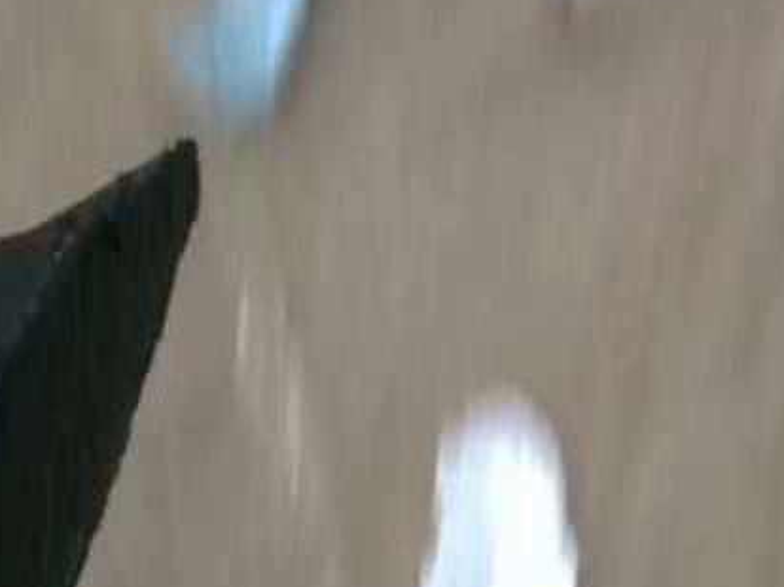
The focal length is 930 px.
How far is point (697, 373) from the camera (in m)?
0.48
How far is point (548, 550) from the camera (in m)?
0.47
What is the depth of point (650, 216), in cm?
52.1
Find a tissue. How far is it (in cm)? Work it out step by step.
Pixel: (502, 565)
Edge pixels: (421, 569), (578, 564)
Size in the image = sqrt((578 - 421)^2 + (569 - 564)^2) = 157 px
Physical size ≈ 8.5 cm
Depth = focal length * physical size / size in the image = 930 * 8.5 / 157 = 50.4 cm
